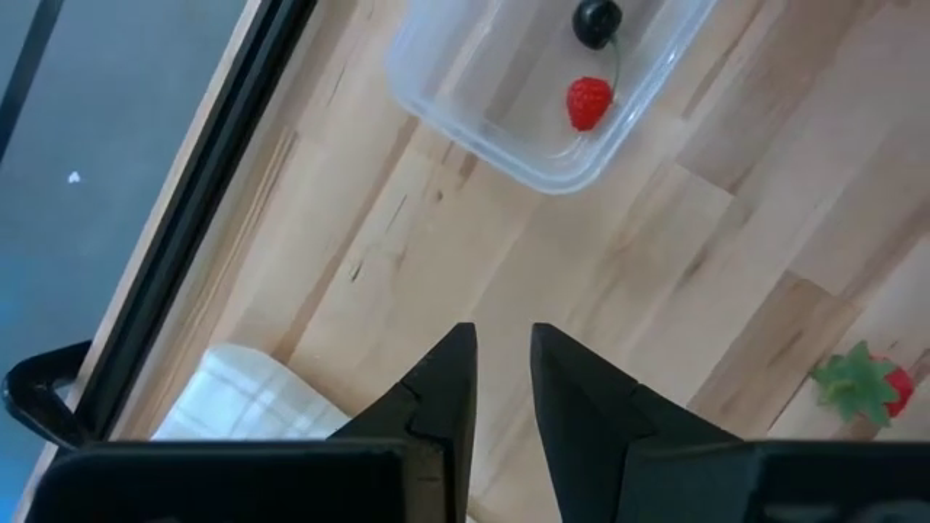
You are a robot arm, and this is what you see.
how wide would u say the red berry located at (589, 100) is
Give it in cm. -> 2.3
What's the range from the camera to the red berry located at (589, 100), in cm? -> 26.0
